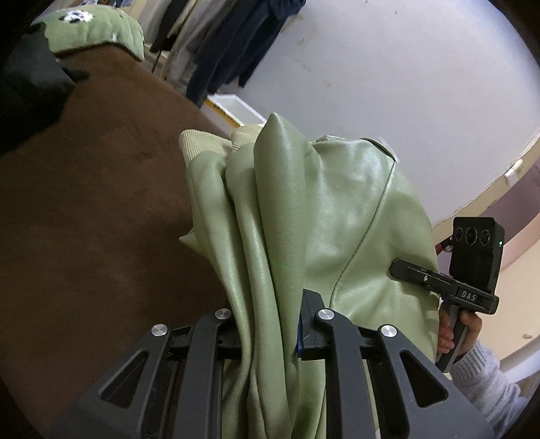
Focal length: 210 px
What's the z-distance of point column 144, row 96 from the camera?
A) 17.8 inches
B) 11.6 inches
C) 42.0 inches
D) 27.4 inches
B) 11.6 inches
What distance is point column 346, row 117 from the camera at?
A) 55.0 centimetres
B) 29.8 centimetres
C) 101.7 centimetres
C) 101.7 centimetres
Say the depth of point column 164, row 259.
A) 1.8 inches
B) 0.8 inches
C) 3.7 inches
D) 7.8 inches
D) 7.8 inches
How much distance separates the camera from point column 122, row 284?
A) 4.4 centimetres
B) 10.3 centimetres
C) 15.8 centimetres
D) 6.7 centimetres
C) 15.8 centimetres
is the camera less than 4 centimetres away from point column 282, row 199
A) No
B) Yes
A) No
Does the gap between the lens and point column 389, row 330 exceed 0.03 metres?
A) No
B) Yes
B) Yes
